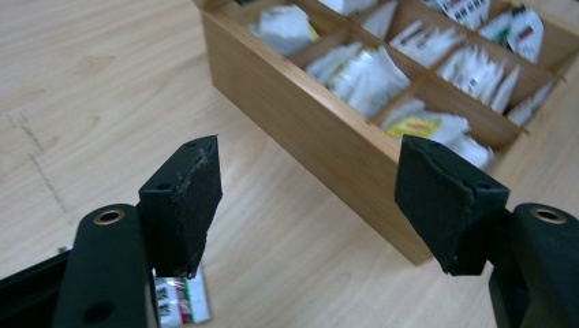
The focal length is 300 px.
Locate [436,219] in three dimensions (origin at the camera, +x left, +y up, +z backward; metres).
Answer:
(-0.035, -0.013, -0.071)

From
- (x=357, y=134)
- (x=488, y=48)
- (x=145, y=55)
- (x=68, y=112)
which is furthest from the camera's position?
(x=145, y=55)

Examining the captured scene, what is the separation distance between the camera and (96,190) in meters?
0.213

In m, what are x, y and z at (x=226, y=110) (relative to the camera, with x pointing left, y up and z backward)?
(0.056, 0.048, -0.262)

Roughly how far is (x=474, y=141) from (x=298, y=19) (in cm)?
15.8

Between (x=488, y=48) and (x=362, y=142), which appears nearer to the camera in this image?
(x=362, y=142)

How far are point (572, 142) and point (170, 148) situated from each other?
1.193ft

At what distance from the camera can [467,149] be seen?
188 mm

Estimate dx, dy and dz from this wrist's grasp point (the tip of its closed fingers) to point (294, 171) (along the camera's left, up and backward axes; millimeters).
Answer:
(6, -4, -122)

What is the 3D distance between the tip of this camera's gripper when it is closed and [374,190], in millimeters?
88

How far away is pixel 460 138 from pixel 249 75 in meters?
0.151

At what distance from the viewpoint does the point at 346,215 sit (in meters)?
0.218

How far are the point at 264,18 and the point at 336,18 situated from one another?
5.7cm

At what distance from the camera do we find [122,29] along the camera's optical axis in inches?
12.10

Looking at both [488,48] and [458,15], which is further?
[458,15]

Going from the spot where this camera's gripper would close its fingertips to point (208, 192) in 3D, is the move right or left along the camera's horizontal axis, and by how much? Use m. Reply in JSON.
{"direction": "left", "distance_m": 0.032}

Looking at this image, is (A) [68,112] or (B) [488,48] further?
(A) [68,112]

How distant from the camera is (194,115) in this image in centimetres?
25.6

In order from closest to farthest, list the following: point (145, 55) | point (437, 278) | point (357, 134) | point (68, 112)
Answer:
1. point (357, 134)
2. point (437, 278)
3. point (68, 112)
4. point (145, 55)

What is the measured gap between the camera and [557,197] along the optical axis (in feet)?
0.797

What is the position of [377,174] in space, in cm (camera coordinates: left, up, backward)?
(-5.2, -0.6, -17.5)

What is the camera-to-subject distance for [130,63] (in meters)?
0.282

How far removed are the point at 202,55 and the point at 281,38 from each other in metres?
0.110

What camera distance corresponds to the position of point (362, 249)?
20.6 centimetres

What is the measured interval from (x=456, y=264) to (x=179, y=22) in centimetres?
34.8

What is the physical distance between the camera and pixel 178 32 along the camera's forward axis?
31.2cm

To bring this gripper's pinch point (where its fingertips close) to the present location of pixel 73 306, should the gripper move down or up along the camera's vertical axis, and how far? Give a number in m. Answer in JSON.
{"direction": "down", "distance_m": 0.018}
